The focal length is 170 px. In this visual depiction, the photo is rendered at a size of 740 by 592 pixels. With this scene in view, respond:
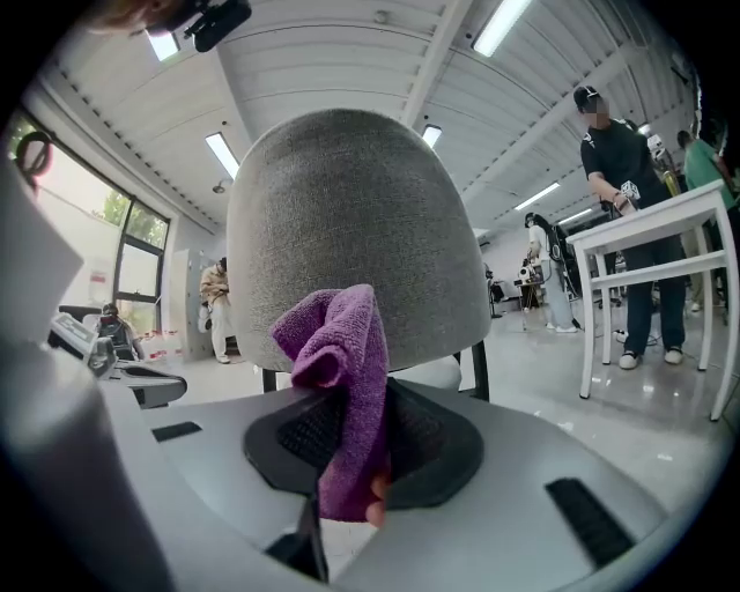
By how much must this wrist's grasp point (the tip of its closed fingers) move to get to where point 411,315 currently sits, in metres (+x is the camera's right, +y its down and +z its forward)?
(0.047, -0.032, 0.062)

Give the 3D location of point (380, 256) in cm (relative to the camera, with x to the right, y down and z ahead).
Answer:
(0.9, -3.4, 15.7)

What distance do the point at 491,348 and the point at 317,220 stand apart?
2.18 metres

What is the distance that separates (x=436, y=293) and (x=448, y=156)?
3.43 m

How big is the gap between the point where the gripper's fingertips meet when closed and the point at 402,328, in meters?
0.08

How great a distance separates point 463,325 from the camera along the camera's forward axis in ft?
0.62

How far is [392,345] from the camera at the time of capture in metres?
0.17

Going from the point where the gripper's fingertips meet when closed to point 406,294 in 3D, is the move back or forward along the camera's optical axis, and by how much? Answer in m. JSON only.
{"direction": "forward", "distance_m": 0.059}

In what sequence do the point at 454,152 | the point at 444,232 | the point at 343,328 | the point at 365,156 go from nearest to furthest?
the point at 343,328 < the point at 365,156 < the point at 444,232 < the point at 454,152

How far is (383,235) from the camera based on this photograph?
0.509 ft

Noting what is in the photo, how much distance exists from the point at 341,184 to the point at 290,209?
0.06m

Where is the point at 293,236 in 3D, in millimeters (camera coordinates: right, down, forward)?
(-75, -55, 157)

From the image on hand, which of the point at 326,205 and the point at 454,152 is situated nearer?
the point at 326,205

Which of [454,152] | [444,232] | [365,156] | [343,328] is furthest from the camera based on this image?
[454,152]

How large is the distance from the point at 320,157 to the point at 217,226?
5.16m

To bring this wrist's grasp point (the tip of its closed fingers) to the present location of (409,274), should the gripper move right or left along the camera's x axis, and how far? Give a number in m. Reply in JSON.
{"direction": "right", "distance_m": 0.044}

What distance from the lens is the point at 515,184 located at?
2866mm

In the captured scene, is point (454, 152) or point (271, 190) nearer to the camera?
point (271, 190)

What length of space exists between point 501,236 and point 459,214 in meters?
6.68

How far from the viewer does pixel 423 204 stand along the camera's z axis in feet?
0.53

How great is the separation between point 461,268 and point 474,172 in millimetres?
3932

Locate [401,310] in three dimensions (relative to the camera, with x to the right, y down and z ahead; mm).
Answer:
(30, 16, 167)

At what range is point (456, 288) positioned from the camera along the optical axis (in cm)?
18.1

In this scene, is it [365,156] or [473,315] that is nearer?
[365,156]

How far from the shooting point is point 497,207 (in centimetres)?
386.4

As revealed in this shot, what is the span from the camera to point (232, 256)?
7.85 inches

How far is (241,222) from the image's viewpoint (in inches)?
7.14
